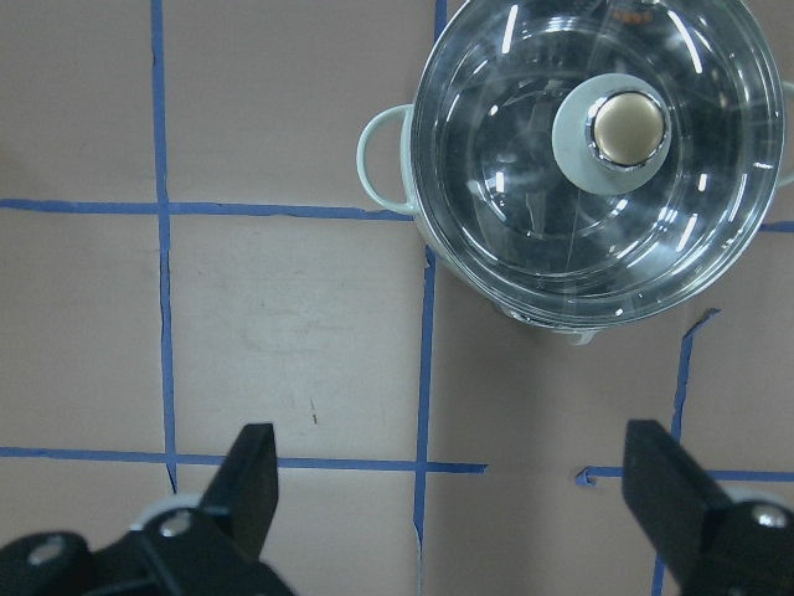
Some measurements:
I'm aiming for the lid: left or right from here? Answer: right
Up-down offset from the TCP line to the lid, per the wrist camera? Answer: up by 8.9 centimeters
